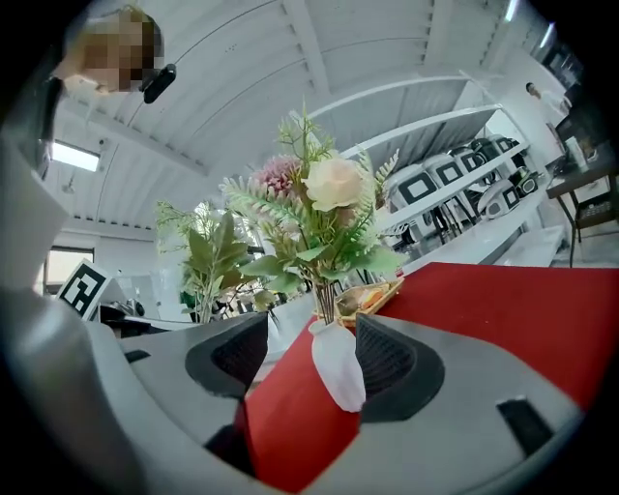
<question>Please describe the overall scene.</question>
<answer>A gripper with dark pads is positioned around a small white vase holding flowers and greenery, with a red cloth beneath and beyond it. Behind the flowers are more leafy foliage and a white rack holding equipment with black-and-white square panels. The setting is a bright indoor space with a pale ribbed ceiling, and a person with a blurred face appears at the upper left.</answer>
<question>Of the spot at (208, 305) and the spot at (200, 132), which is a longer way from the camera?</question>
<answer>the spot at (200, 132)</answer>
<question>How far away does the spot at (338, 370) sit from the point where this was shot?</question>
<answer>~130mm</answer>
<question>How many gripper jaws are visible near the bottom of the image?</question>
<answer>Two gripper jaws.</answer>
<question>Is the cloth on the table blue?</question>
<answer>No, the cloth is red.</answer>
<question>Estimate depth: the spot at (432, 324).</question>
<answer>~203mm</answer>
